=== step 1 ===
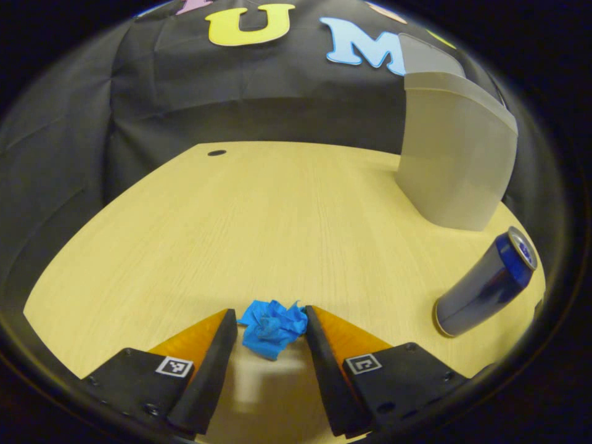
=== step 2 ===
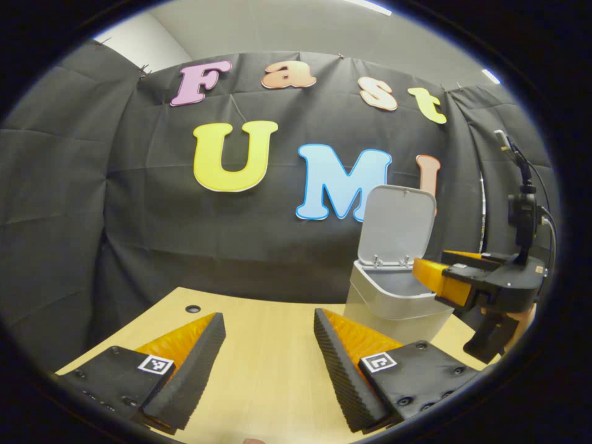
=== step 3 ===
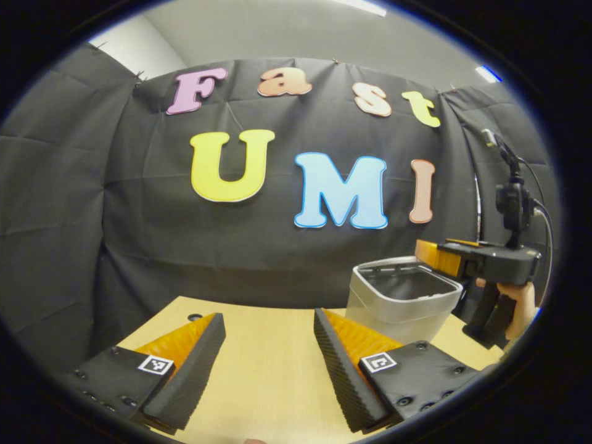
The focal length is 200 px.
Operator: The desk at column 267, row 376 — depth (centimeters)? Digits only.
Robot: 35.3
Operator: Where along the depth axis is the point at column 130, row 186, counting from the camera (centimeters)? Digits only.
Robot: 65.9
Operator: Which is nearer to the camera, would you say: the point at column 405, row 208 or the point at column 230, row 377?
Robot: point at column 230, row 377
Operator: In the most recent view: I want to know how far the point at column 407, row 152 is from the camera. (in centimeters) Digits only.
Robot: 75.4
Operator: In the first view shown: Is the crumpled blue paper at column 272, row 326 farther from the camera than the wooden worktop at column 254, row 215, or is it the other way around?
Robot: wooden worktop
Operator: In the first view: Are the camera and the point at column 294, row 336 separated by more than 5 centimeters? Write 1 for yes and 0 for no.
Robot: 1
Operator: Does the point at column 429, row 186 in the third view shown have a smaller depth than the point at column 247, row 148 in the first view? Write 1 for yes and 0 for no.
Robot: 0
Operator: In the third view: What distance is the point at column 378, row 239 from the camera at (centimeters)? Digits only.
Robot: 75.2
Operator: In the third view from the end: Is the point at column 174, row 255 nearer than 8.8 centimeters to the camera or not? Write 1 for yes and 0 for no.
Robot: 0
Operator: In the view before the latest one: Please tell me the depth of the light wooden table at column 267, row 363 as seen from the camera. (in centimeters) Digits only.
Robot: 38.5
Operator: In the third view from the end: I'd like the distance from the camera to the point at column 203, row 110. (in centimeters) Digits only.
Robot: 57.5
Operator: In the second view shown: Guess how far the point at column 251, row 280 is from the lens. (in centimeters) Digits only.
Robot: 76.4
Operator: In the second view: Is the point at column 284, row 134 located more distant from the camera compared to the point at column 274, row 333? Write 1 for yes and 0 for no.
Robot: 1
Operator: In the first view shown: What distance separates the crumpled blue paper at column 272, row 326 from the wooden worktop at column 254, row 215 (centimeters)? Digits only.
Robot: 19.0
